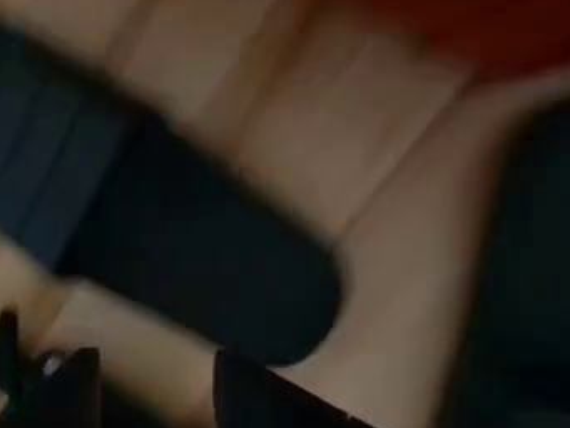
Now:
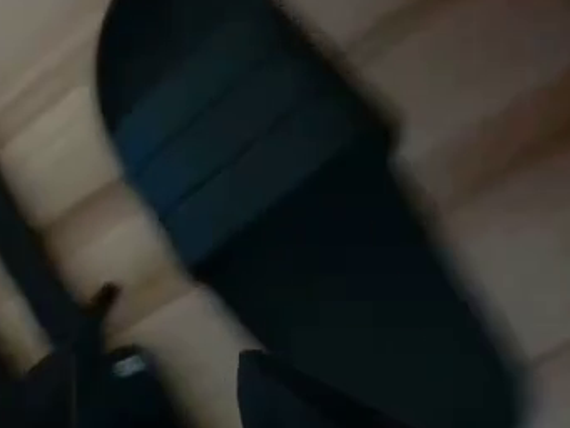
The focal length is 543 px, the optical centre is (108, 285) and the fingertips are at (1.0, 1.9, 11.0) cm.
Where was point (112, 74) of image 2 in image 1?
out of view
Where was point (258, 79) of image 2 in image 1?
[41, 108]
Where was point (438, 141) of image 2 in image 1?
[205, 97]
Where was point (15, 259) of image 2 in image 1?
out of view
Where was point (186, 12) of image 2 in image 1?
out of view
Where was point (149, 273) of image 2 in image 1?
[36, 288]
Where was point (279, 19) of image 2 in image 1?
[41, 51]
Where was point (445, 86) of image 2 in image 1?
[189, 55]
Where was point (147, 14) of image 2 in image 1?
out of view
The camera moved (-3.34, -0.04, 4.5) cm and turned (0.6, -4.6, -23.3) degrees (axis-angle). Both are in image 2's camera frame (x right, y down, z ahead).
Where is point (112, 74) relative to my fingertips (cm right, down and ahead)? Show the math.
Match in image 1: out of view, so can't triangulate
Estimated depth ≈ 22.9 cm
Right of the camera = (x - centre x) · depth / focal length = (112 - 108) · 22.9 / 543 = 0.2 cm
Down from the camera = (y - centre y) · depth / focal length = (74 - 285) · 22.9 / 543 = -8.9 cm
From the fingertips = (right, down, depth) - fingertips = (0.2, -8.9, 22.9) - (1.0, 1.9, 11.0) = (-0.8, -10.8, 11.9) cm
If I closed now, would that point be between the fingertips? no
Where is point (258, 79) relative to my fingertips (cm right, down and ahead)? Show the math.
Match in image 1: (41, 108)
Lens distortion: small
Without the rotation = (41, 108) rotated by (-0.6, 4.6, 23.3) degrees = (158, 111)
Shift in x = 158 - 258 = -100 px
Pixels from centre = 158 - 108 = 50 px
Depth = (focal length · move right - pixels from centre · move ahead) / shift = (543 · (-3.34) - 50 · 4.5) / (-100) = (-1813.62 - 225) / (-100) = -2038.62 / (-100) = 20.4 cm
Right of the camera = (x - centre x) · depth / focal length = (258 - 108) · 20.4 / 543 = 5.6 cm
Down from the camera = (y - centre y) · depth / focal length = (79 - 285) · 20.4 / 543 = -7.7 cm
From the fingertips = (right, down, depth) - fingertips = (5.6, -7.7, 20.4) - (1.0, 1.9, 11.0) = (4.6, -9.6, 9.4) cm
If I closed now, would that point be between the fingertips? no
